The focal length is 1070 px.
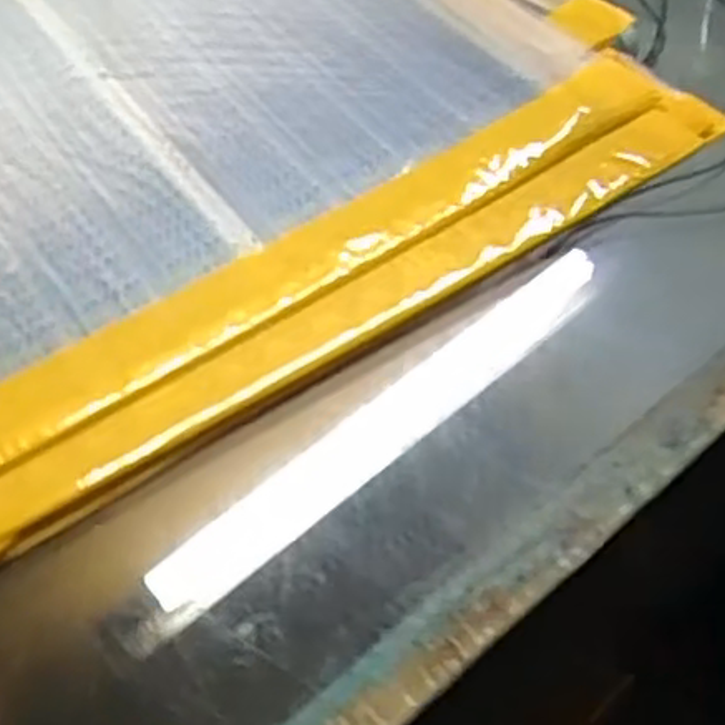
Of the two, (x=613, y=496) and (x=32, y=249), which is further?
(x=32, y=249)

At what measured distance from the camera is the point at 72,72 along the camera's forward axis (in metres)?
0.531

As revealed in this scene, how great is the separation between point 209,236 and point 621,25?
24.2 centimetres

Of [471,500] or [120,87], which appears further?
[120,87]

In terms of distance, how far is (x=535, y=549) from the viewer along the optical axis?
0.371 meters

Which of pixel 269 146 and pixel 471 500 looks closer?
pixel 471 500

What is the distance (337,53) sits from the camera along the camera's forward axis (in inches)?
20.42

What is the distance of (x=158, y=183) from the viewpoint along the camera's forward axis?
47.2cm

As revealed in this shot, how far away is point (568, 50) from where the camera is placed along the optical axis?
508 millimetres

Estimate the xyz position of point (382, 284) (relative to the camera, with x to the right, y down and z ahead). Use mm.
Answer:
(8, -32, 439)

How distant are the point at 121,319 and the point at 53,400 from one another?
4.2 centimetres

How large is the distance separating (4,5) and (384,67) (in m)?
0.226

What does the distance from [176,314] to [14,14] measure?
0.253 meters

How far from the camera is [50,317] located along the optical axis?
426mm

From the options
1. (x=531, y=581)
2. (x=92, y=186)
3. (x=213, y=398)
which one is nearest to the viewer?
(x=531, y=581)

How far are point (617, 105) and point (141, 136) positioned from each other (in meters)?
0.219

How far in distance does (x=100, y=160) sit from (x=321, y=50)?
124 mm

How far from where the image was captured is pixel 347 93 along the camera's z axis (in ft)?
1.653

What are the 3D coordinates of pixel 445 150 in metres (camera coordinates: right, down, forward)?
(0.037, -0.095, 0.472)

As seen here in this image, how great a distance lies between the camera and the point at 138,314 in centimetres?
42.3

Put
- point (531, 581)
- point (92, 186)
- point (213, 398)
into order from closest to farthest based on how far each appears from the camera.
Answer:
point (531, 581)
point (213, 398)
point (92, 186)

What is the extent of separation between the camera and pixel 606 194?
1.506 ft

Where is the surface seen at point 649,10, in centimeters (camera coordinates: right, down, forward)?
(22.8, -28.0, 83.8)
